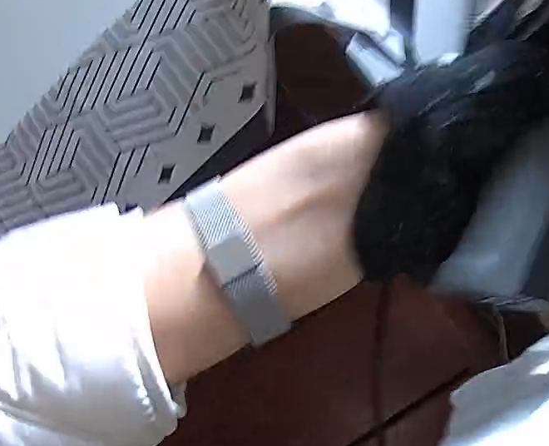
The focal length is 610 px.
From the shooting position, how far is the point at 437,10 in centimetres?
113.2

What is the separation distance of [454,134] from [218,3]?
0.383 meters

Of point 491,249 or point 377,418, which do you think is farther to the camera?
point 377,418

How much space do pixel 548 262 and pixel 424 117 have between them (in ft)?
0.222

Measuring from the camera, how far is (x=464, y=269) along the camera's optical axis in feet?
0.664

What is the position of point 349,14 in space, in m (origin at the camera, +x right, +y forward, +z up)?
(0.053, 0.474, 0.166)

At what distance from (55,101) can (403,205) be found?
50.1 cm

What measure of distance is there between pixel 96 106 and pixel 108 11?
99.2 centimetres

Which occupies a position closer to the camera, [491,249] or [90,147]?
[491,249]

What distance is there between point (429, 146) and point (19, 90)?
162.9 centimetres

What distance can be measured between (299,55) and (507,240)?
0.313m

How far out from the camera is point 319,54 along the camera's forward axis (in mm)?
480

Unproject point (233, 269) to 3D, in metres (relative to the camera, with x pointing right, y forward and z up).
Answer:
(-0.016, 0.243, -0.018)

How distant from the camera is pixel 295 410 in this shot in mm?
641

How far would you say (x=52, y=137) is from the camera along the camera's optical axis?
2.032ft

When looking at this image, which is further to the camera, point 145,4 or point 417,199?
point 145,4

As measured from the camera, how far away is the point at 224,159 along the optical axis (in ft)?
1.707

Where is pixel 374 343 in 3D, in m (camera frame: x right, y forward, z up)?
(0.100, 0.611, -0.120)

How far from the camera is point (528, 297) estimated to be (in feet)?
0.644

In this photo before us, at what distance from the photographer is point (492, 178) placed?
217 mm

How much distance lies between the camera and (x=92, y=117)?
1.959ft
